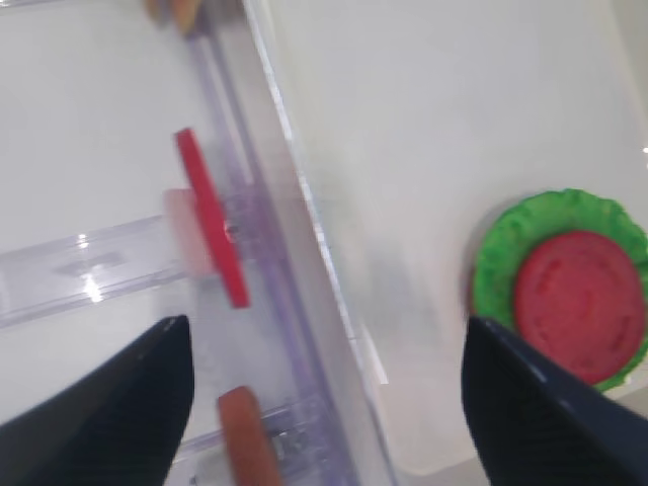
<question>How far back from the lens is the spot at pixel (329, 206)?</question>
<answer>around 0.276 meters</answer>
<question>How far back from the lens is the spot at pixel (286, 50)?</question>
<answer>around 0.277 meters</answer>
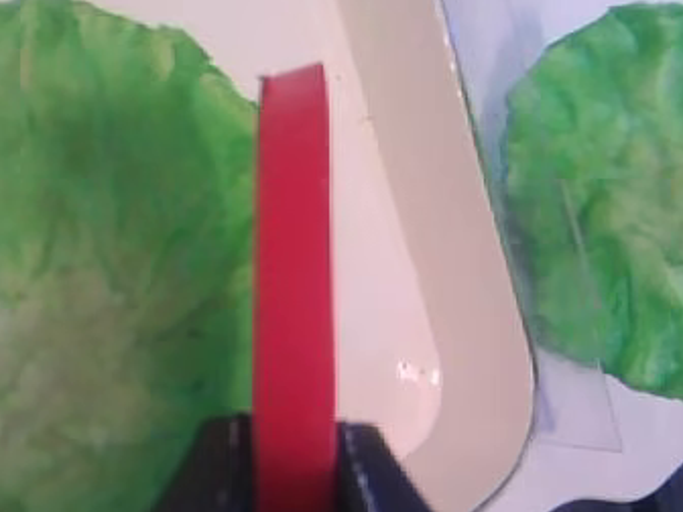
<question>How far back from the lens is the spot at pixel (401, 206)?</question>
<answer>around 0.263 meters</answer>
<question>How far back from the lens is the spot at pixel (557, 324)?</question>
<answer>around 0.288 meters</answer>
